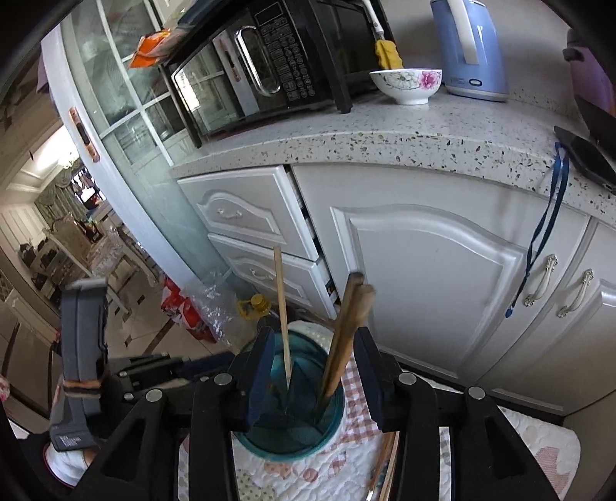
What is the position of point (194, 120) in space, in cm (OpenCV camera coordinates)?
(-34.6, -45.6, 53.5)

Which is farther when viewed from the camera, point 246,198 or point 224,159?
point 246,198

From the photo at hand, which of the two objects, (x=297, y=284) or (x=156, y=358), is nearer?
(x=156, y=358)

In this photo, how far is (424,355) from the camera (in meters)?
0.572

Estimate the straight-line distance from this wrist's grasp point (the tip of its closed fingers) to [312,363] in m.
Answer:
0.111

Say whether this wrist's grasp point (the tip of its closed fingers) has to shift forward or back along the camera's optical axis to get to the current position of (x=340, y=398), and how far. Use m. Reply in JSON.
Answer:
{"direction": "forward", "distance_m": 0.057}

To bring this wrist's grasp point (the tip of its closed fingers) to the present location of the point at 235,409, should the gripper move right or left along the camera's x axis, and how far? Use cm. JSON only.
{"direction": "left", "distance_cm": 2.6}

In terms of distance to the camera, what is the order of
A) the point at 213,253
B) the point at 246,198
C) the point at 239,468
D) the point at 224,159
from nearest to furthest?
the point at 239,468, the point at 224,159, the point at 246,198, the point at 213,253

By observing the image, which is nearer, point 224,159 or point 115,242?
point 224,159

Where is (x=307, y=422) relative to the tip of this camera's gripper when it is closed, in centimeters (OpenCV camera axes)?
(-0.5, 10.7, 6.9)

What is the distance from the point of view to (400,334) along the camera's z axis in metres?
0.567

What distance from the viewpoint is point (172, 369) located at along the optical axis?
17.3 centimetres

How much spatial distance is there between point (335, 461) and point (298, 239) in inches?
15.40

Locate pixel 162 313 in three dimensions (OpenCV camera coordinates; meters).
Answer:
(-1.019, 0.273, 1.389)

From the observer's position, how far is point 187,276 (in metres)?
0.765

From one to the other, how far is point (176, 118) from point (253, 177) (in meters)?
0.516

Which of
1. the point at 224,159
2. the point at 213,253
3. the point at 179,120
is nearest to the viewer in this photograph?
the point at 224,159

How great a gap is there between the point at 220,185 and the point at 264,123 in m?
0.178

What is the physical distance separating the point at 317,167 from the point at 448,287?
0.933ft

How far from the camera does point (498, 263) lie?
252 millimetres

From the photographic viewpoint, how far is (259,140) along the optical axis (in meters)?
0.344

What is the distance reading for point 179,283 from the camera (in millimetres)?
749

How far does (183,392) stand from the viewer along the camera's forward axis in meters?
0.072

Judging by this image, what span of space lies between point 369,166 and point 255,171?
0.208 m

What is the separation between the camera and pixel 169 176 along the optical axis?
629 mm

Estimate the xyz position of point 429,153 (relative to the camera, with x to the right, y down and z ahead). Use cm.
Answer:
(12.1, -12.2, 19.8)

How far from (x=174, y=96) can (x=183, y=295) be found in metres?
0.626
